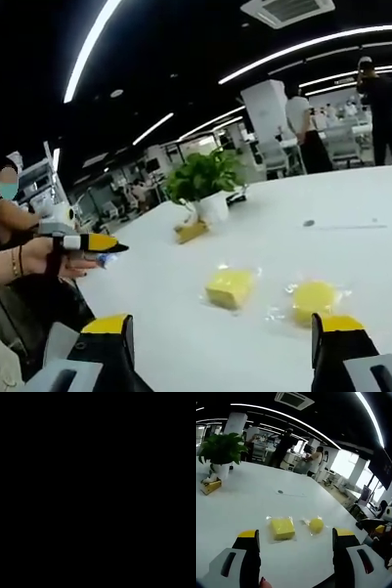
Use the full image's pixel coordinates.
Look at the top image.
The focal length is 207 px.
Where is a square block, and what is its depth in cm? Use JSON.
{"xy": [232, 288], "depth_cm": 41.7}
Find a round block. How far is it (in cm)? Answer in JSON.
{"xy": [314, 299], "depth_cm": 30.5}
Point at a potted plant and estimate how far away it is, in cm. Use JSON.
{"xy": [206, 176], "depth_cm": 84.0}
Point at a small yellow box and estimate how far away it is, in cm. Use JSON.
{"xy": [193, 231], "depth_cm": 85.6}
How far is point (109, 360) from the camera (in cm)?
6.2
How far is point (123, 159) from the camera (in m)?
5.504
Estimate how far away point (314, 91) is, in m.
4.639
